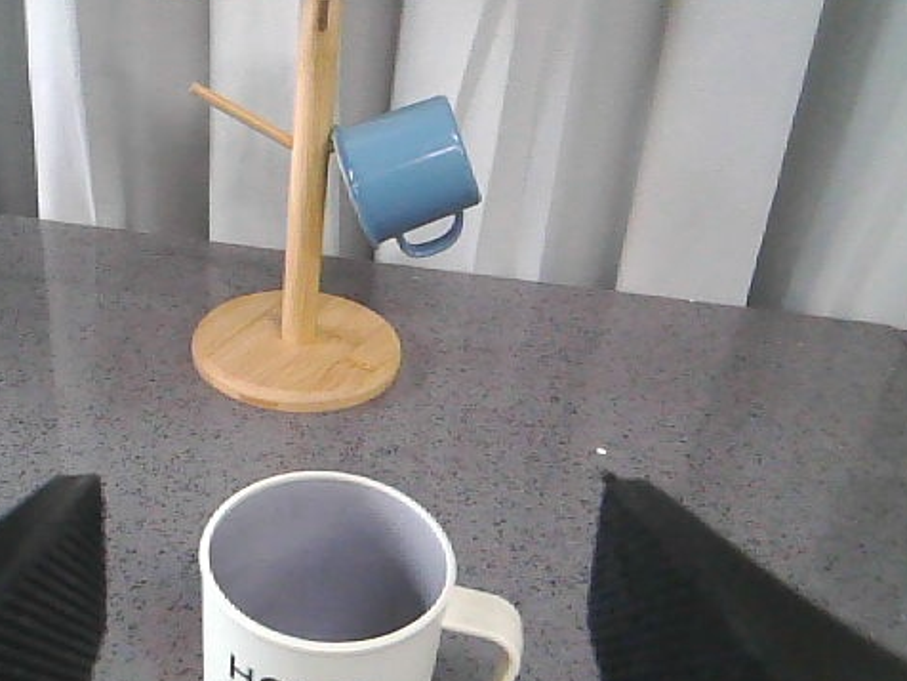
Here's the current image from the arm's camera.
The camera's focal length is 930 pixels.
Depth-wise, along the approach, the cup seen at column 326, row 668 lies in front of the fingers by 123 mm.
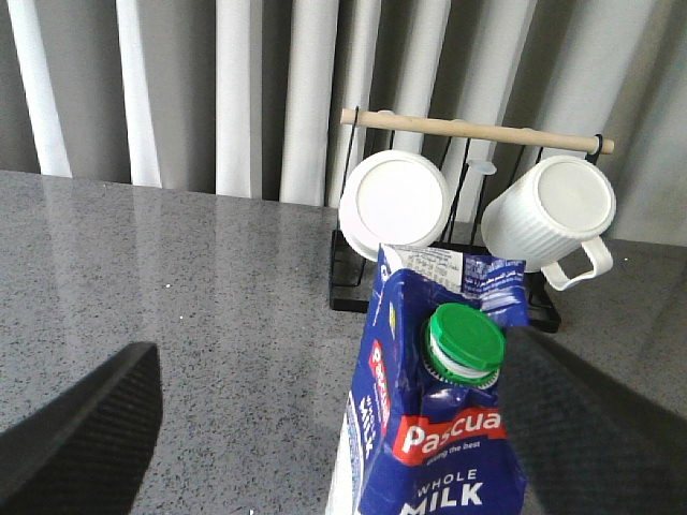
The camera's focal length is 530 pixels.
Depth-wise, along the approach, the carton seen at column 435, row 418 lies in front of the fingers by 57 mm.
